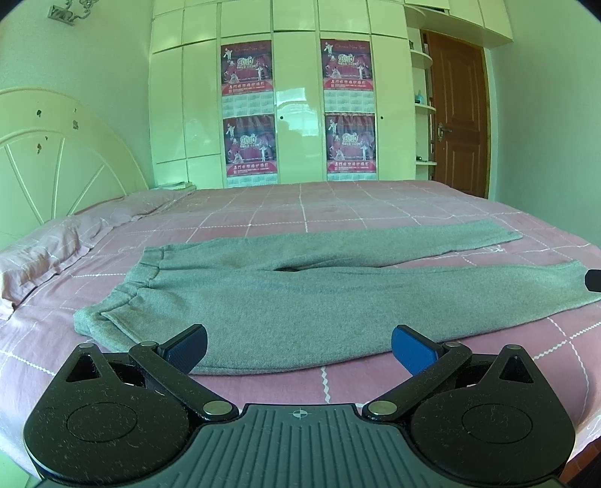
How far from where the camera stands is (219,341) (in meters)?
0.29

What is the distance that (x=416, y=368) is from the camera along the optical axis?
0.11 m

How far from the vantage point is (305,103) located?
1826 millimetres

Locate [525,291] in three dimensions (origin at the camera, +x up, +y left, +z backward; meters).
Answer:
(-0.042, -0.321, -0.309)

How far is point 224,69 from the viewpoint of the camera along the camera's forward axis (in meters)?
1.68

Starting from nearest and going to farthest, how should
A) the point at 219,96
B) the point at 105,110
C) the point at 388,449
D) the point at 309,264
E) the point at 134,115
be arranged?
the point at 388,449
the point at 309,264
the point at 105,110
the point at 134,115
the point at 219,96

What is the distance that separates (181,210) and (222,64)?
1403 millimetres

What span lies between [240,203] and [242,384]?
0.93 meters

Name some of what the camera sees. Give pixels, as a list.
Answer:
- cream headboard (56, 158)
- pink checked bed (338, 203)
- pink pillow (41, 259)

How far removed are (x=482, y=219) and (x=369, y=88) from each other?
63.10 inches

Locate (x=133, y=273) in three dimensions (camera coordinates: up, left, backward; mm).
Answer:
(-19, 290, -434)

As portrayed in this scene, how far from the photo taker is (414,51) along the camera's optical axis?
1666mm

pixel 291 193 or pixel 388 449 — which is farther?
pixel 291 193

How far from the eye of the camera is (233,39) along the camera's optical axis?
5.195ft

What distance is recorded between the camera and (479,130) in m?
2.31

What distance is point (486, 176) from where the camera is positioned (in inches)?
99.38

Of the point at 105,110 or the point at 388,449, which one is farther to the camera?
the point at 105,110

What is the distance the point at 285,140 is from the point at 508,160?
234.5 centimetres
